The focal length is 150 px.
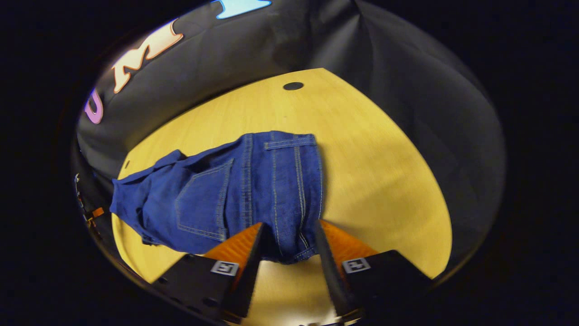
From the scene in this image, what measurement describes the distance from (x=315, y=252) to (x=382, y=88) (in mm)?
624

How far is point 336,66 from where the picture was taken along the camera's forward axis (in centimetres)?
39.1

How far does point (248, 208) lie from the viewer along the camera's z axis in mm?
148

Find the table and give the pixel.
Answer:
(384, 172)

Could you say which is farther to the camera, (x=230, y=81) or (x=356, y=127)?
(x=230, y=81)

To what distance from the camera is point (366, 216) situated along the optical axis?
0.141m

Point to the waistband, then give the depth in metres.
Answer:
(294, 253), 0.122 metres

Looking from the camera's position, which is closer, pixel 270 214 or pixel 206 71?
pixel 270 214

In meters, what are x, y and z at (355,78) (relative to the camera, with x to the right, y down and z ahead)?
(0.260, -0.398, 0.433)

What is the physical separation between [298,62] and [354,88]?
0.243 meters

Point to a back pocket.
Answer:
(201, 203)

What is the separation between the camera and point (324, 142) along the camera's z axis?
209mm

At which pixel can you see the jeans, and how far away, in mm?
[276,181], 157 mm

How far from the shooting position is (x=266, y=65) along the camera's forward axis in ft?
1.162

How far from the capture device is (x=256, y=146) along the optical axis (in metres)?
0.183

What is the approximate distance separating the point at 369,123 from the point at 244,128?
232 millimetres

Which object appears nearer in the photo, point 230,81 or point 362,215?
point 362,215

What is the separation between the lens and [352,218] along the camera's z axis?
5.69 inches

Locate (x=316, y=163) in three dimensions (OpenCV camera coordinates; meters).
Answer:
(0.031, -0.004, 0.167)

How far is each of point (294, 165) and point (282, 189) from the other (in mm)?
34

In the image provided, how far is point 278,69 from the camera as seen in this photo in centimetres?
38.0
